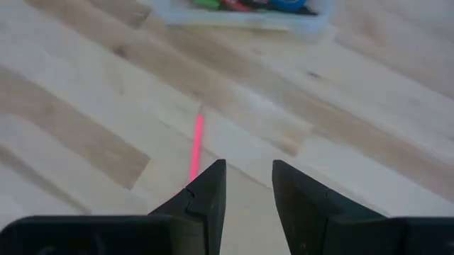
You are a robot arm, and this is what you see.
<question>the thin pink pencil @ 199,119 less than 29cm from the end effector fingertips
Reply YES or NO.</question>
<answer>YES</answer>
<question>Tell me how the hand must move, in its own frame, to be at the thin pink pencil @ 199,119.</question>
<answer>left: 4.4cm, down: 3.3cm, forward: 17.4cm</answer>
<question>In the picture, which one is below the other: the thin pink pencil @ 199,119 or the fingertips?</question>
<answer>the fingertips</answer>
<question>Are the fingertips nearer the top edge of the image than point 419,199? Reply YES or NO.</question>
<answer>YES</answer>
